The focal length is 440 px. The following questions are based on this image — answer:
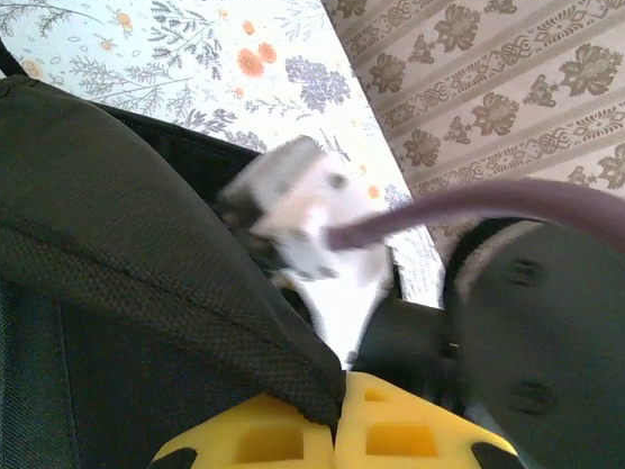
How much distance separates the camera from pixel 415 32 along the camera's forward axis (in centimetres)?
68.7

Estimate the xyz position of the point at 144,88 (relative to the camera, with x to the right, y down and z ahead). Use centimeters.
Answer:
(-17.4, -15.1, 45.6)

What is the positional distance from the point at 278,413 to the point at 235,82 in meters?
0.522

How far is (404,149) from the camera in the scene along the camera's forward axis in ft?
2.548

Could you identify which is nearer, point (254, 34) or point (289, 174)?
point (289, 174)

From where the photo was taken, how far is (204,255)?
0.253ft

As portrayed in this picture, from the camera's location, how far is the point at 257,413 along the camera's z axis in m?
0.074

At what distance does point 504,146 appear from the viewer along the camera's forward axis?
2.190 ft

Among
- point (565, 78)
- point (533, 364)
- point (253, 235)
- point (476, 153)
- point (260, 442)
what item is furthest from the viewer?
point (476, 153)

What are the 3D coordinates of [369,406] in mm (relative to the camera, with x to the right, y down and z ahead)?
(10, 30, 75)

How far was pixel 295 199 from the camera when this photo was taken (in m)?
0.146

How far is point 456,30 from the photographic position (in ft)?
2.123

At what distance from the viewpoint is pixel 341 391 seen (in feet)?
0.255

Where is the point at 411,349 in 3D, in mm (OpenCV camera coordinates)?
(39, 45, 171)

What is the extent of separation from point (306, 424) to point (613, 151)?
2.197 feet

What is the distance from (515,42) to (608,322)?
24.88 inches

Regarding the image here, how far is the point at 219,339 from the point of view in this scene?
0.232 ft

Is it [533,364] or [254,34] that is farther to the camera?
[254,34]

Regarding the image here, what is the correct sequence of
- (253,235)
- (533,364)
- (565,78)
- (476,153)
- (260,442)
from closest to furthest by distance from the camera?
(260,442), (533,364), (253,235), (565,78), (476,153)

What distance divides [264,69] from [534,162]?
16.46 inches

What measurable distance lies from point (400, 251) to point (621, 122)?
0.342 meters

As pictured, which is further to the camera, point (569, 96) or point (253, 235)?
point (569, 96)

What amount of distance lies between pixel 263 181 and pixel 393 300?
0.283 feet
